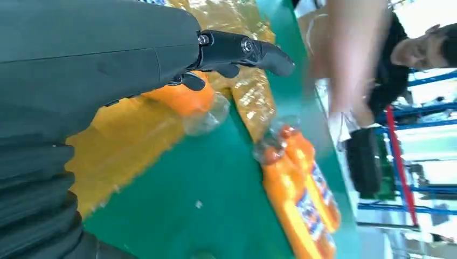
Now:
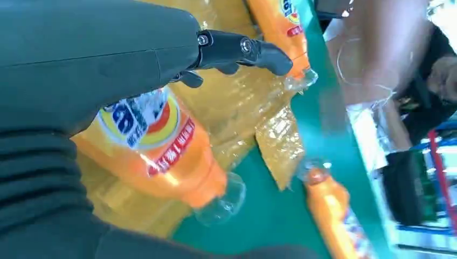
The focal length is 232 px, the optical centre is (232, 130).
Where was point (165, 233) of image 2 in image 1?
[146, 161]
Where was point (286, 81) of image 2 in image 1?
hidden
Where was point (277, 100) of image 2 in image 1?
hidden
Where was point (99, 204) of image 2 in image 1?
hidden
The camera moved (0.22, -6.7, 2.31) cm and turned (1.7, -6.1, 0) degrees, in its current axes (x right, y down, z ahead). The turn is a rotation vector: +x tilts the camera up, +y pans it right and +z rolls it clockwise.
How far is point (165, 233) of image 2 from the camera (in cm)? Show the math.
Same point in image 1: (146, 161)
Lens distortion: small
With the camera's turn undone = (146, 161) rotated by (-1.7, 6.1, 0) degrees = (173, 167)
Disparity in y = 167 - 233 = -66 px
Pixels from centre = 167 - 130 = 37 px
Depth = (focal length * move down - pixels from centre * move ahead) / disparity = (232 * (-6.7) - 37 * 2.31) / (-66) = (-1554.4 - 85.47) / (-66) = -1639.87 / (-66) = 24.8 cm
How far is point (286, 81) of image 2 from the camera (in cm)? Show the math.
Same point in image 1: hidden, so can't triangulate
Estimated depth ~ 44.6 cm
